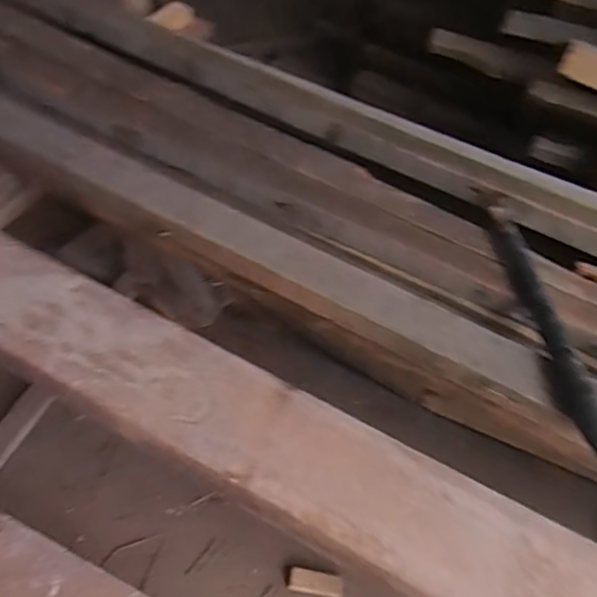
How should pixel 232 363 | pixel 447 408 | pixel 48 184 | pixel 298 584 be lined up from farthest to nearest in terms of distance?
pixel 447 408 → pixel 298 584 → pixel 48 184 → pixel 232 363

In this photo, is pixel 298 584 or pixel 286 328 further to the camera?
pixel 286 328

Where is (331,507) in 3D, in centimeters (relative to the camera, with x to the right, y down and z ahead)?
(2.9, 18.5, 51.0)

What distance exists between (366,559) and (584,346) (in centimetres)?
33.5

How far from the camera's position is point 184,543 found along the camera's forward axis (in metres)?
1.194

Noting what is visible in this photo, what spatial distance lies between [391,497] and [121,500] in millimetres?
870

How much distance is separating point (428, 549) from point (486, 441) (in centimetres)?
105.8

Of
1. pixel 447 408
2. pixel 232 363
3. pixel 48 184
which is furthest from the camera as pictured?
pixel 447 408

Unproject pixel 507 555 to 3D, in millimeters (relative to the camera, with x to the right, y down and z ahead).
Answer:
(179, 220, 500)

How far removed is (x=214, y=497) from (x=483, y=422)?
0.693m

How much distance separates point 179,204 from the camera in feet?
2.246

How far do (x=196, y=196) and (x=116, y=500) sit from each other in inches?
31.82

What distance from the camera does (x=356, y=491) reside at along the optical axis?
0.520 metres

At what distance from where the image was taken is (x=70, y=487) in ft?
3.974

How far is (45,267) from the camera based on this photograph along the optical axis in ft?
1.969

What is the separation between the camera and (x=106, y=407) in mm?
537

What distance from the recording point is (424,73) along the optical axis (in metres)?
1.596

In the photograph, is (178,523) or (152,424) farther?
(178,523)

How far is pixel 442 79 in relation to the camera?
5.229 feet

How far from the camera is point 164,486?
1220 mm

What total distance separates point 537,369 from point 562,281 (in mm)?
131

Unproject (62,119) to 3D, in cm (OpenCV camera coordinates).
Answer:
(-31.7, -24.1, 73.5)

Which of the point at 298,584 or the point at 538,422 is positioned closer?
the point at 538,422
